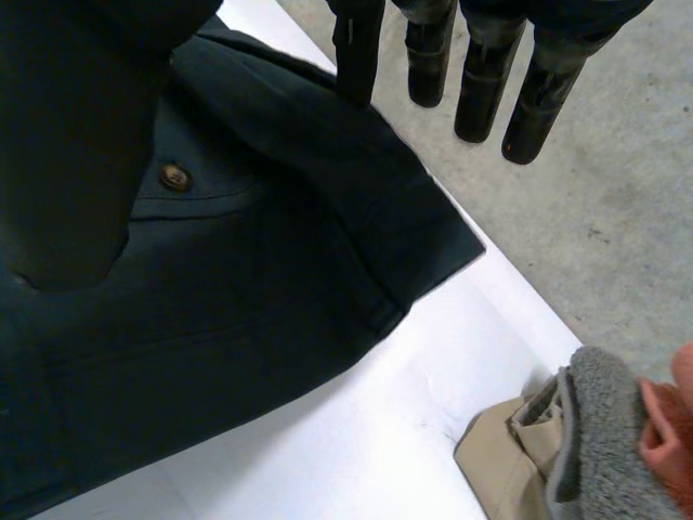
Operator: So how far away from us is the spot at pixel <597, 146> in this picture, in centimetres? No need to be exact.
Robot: approx. 52cm
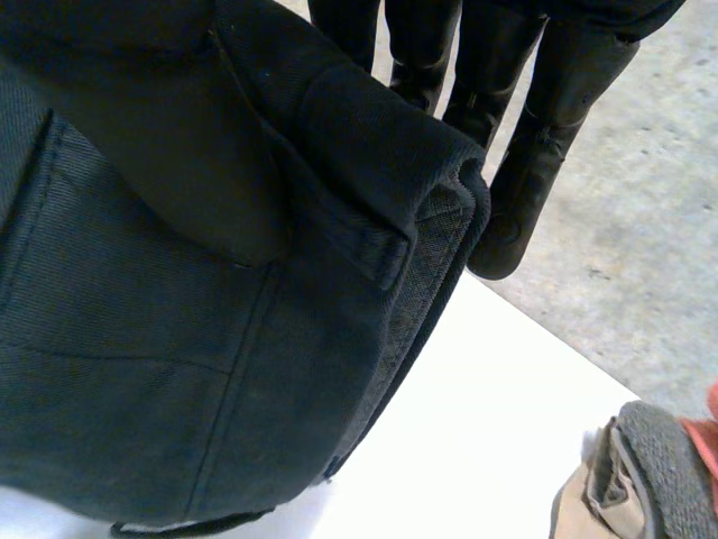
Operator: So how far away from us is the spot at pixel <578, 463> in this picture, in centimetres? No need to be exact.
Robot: approx. 39cm
